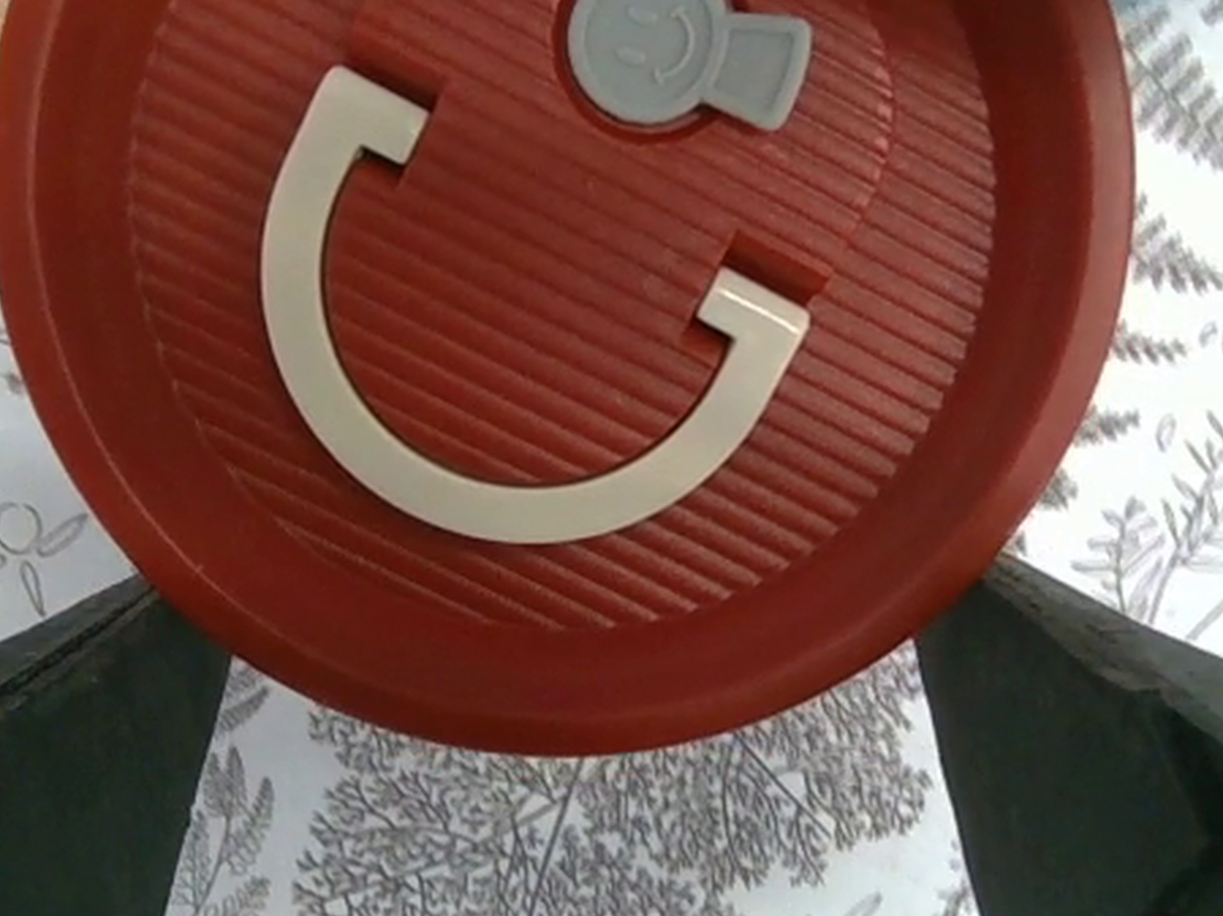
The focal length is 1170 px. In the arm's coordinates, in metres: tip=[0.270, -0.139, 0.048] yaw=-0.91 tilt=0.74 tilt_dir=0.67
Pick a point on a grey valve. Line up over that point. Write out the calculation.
Grey valve: at (683, 39)
Spot straight below the gripper: (583, 564)
Error right in the picture ≈ 0.010 m
Error up in the picture ≈ 0.059 m
Picture right, in the arm's axes = (cos(yaw), sin(yaw)) = (cos(-0.91), sin(-0.91)) = (0.614, -0.790)
Picture up, in the arm's axes = (-sin(yaw), cos(yaw)) = (0.790, 0.614)
Move = error right * picture right + error up * picture up = 0.010 * (0.614, -0.790) + 0.059 * (0.790, 0.614) = (0.053, 0.028) m
Goal = tip + move = (0.270, -0.139) + (0.053, 0.028) = (0.323, -0.111) m
Distance to move = sqrt(0.053^2 + 0.028^2) = 0.060 m
Lined up before the move (within 0.02 m)? 0.060 >= 0.02, so no
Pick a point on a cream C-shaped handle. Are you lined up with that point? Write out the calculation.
Cream C-shaped handle: at (498, 512)
Spot straight below the gripper: (583, 564)
Error right in the picture ≈ -0.008 m
Error up in the picture ≈ 0.015 m
Picture right, in the arm's axes = (cos(yaw), sin(yaw)) = (cos(-0.91), sin(-0.91)) = (0.614, -0.790)
Picture up, in the arm's axes = (-sin(yaw), cos(yaw)) = (0.790, 0.614)
Move = error right * picture right + error up * picture up = -0.008 * (0.614, -0.790) + 0.015 * (0.790, 0.614) = (0.007, 0.016) m
Goal = tip + move = (0.270, -0.139) + (0.007, 0.016) = (0.277, -0.123) m
Distance to move = sqrt(0.007^2 + 0.016^2) = 0.017 m
Lined up (within 0.02 m)? 0.017 < 0.02, so yes
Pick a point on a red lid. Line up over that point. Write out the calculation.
Red lid: at (531, 243)
Spot straight below the gripper: (583, 564)
Error right in the picture ≈ -0.004 m
Error up in the picture ≈ 0.040 m
Picture right, in the arm's axes = (cos(yaw), sin(yaw)) = (cos(-0.91), sin(-0.91)) = (0.614, -0.790)
Picture up, in the arm's axes = (-sin(yaw), cos(yaw)) = (0.790, 0.614)
Move = error right * picture right + error up * picture up = -0.004 * (0.614, -0.790) + 0.040 * (0.790, 0.614) = (0.029, 0.028) m
Goal = tip + move = (0.270, -0.139) + (0.029, 0.028) = (0.299, -0.111) m
Distance to move = sqrt(0.029^2 + 0.028^2) = 0.040 m
Lined up before the move (within 0.02 m)? 0.040 >= 0.02, so no
